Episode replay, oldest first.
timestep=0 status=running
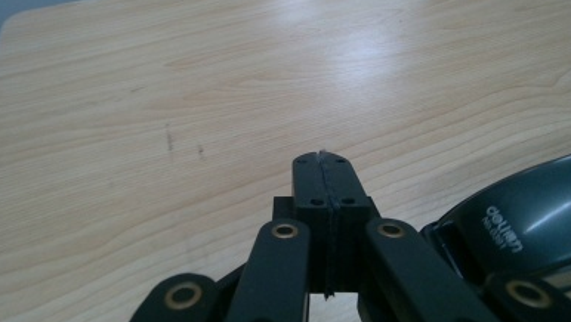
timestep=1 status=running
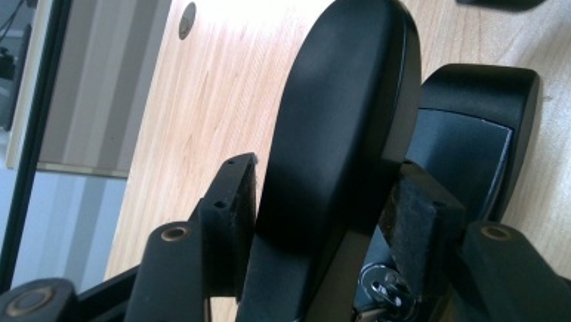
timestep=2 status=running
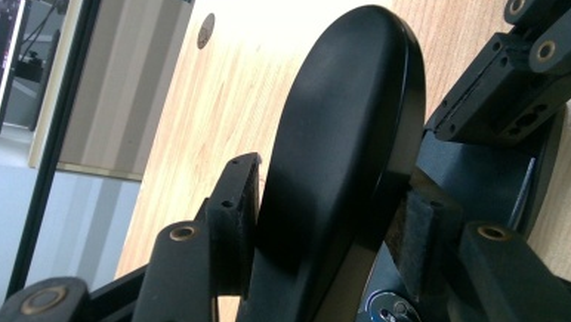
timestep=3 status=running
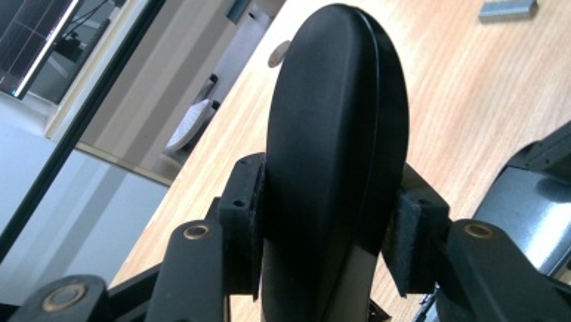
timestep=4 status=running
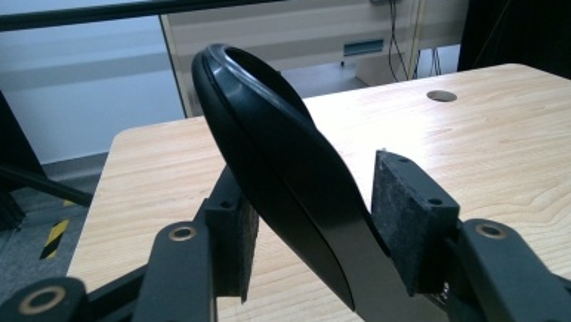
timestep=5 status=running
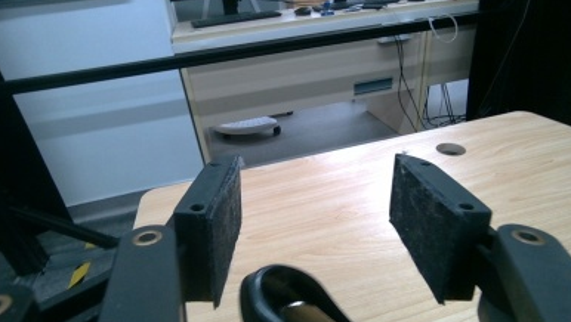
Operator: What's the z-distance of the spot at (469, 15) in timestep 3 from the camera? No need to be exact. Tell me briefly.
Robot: Estimated at 28 cm.
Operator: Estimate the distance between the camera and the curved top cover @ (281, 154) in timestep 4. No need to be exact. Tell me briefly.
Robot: Estimated at 7 cm.
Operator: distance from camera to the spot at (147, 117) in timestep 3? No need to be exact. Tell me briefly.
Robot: Around 144 cm.
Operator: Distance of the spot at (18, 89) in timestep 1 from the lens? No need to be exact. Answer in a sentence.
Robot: That's 133 cm.
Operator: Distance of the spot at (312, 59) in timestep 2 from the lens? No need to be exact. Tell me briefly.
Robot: Roughly 8 cm from the viewpoint.
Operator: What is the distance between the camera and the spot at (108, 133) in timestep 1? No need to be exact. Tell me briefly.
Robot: Close to 137 cm.
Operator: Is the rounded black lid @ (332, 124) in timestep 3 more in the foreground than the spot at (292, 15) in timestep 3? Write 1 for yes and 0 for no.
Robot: 1
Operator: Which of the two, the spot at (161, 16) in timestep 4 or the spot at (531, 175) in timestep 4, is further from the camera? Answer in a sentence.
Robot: The farther one is the spot at (161, 16) in timestep 4.
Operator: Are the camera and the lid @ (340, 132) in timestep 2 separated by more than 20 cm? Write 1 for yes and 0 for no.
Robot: 0
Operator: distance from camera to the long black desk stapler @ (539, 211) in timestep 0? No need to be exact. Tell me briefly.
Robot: Depth: 13 cm.
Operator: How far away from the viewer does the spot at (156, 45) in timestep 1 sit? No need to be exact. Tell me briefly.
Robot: Around 144 cm.
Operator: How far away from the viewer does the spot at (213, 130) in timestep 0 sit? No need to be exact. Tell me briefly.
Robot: Roughly 25 cm from the viewpoint.
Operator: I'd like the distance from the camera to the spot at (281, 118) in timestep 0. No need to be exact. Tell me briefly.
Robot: Roughly 25 cm from the viewpoint.
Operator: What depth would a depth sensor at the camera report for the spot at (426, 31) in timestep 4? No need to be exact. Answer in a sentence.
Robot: The depth is 165 cm.
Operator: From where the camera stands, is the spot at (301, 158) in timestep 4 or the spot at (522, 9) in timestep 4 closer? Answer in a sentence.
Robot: The spot at (301, 158) in timestep 4 is closer to the camera.
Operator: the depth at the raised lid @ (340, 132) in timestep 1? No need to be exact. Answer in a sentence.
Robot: Its depth is about 7 cm.
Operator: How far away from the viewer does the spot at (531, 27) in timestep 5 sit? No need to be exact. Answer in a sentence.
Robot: Its depth is about 126 cm.
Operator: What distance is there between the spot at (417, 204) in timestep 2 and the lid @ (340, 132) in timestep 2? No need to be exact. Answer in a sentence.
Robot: I get 2 cm.
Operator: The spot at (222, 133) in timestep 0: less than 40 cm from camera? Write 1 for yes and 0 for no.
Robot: 1
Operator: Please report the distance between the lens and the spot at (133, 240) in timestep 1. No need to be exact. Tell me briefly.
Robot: 45 cm or so.
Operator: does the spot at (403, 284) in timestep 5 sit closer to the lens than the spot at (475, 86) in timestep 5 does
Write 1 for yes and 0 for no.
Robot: 1
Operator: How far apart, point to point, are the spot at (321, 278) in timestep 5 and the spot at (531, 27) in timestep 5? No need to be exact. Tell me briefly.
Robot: Roughly 146 cm in a straight line.
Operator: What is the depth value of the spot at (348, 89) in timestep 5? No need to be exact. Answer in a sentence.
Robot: The camera is 167 cm from the spot at (348, 89) in timestep 5.
